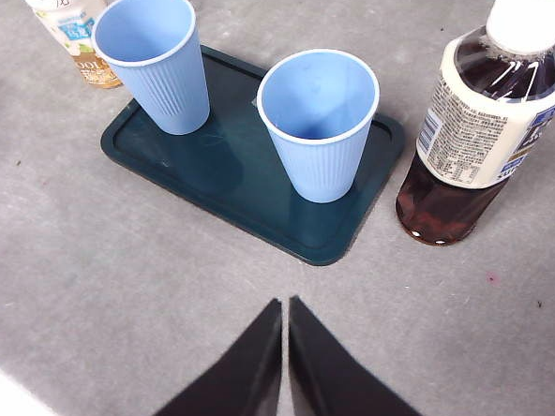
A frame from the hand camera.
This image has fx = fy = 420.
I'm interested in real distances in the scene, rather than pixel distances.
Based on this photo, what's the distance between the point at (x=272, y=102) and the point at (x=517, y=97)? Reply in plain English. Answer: The segment joining the point at (x=272, y=102) and the point at (x=517, y=97) has a length of 16.7 cm.
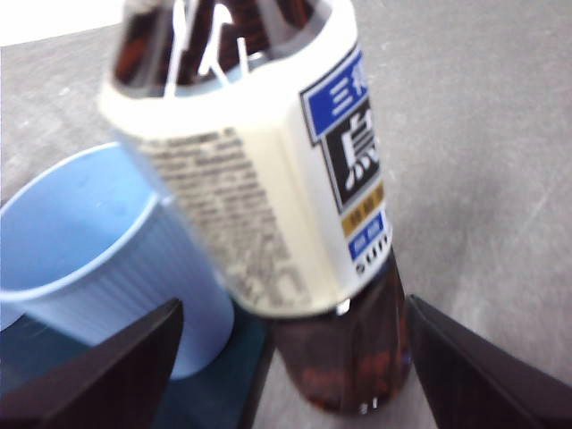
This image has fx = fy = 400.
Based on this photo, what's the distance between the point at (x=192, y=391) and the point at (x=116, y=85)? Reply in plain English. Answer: The segment joining the point at (x=192, y=391) and the point at (x=116, y=85) has a length of 17.9 cm.
